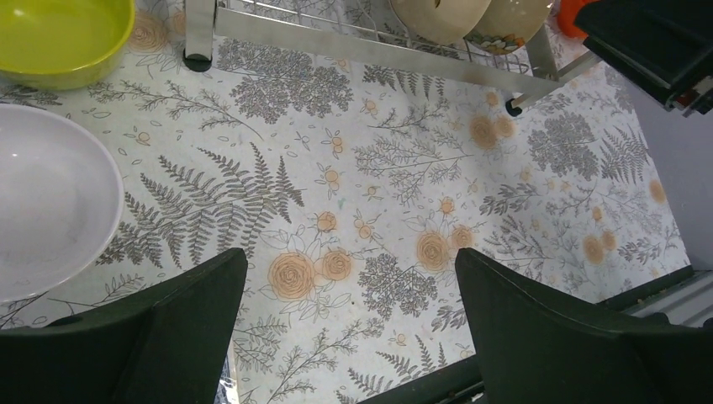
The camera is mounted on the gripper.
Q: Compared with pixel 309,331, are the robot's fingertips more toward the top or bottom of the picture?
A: top
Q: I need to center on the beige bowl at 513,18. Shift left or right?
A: right
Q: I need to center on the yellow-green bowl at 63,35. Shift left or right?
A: left
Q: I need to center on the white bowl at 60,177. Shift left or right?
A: left
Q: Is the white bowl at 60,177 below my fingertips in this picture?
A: no
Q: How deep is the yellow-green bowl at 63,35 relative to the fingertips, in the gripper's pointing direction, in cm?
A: 18.5 cm
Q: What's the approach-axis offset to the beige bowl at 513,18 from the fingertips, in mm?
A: 271 mm
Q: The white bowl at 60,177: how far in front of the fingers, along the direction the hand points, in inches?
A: 3.5 in
